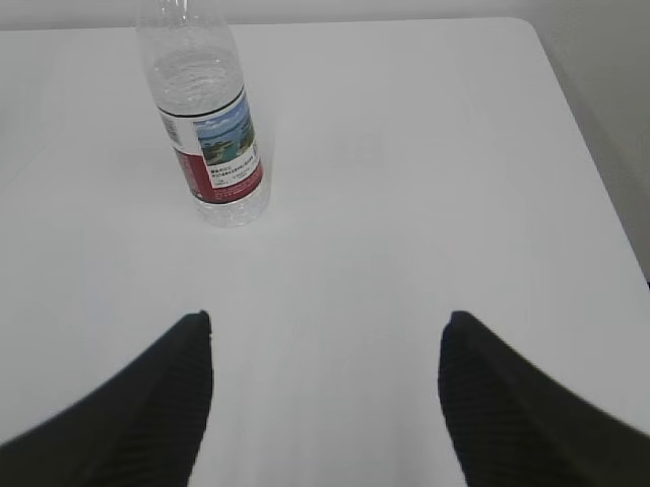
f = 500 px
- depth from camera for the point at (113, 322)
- 37.4 centimeters
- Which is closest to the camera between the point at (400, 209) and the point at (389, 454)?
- the point at (389, 454)
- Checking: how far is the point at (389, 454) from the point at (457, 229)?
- 18.8 centimeters
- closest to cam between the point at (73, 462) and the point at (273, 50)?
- the point at (73, 462)
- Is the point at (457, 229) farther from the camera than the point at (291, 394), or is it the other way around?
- the point at (457, 229)
